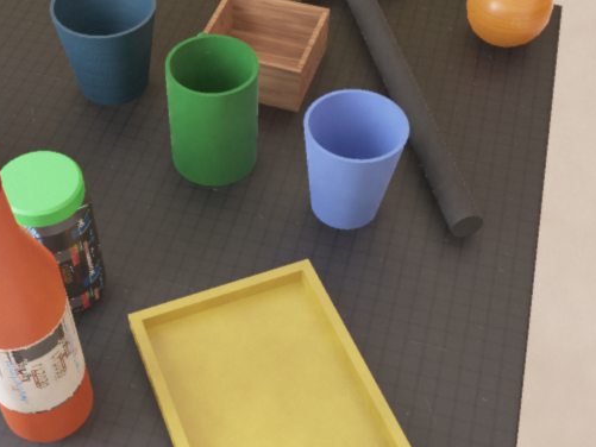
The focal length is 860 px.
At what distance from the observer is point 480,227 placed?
67.2cm

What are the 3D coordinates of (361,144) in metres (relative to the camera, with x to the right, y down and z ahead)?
(0.049, -0.062, 0.680)

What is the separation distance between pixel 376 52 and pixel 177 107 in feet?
0.73

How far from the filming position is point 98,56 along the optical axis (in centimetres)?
69.9

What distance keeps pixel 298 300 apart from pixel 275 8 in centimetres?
30.1

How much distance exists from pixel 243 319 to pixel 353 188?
0.407 feet

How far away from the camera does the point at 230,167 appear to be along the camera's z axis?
686 mm

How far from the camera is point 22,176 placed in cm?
54.0

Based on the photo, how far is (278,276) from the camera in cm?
62.3

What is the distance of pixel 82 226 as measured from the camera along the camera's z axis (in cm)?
55.2

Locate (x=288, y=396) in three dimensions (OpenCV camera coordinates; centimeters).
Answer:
(-0.6, 11.6, 57.6)

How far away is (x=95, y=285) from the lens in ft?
1.98

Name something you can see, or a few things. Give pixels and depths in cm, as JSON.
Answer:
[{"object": "hammer", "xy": [397, 76], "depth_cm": 75.8}, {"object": "tray", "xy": [276, 42], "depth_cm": 81.4}, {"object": "cup", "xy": [353, 137], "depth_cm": 67.7}]

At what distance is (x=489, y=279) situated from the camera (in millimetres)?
653

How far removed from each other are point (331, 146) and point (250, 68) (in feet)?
0.29
